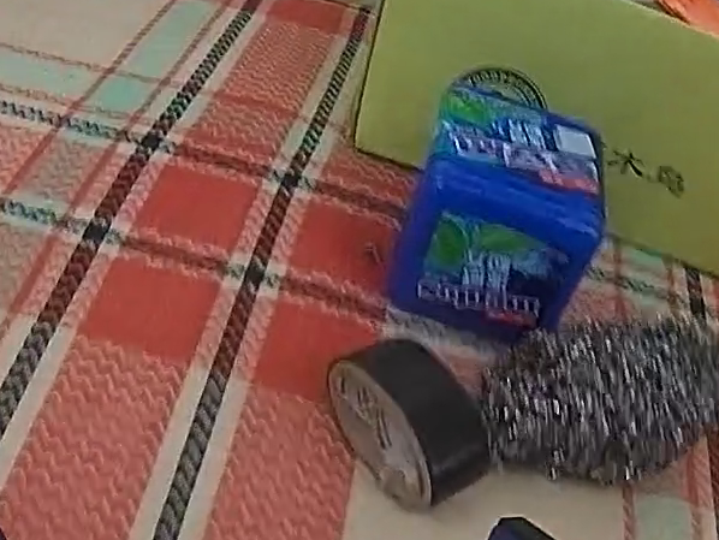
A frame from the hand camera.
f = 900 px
Prompt: Starting at the black tape roll in the picture, which horizontal direction leads away from the steel scourer, right or left? Format: JSON
Response: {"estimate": "left"}

Prompt: A guess about which side of the steel scourer the black tape roll is on turned out incorrect. Which side was guessed, right or left? Format: JSON
Response: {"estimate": "right"}

Prompt: Want the blue gum tin at pixel x=504, y=239 closer to the image centre? Push it from which side, left or right? Format: JSON
Response: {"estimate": "right"}

Prompt: When adding a border on one side to centre the blue gum tin at pixel x=504, y=239, which side is left without a border, left or right? Format: JSON
Response: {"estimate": "left"}

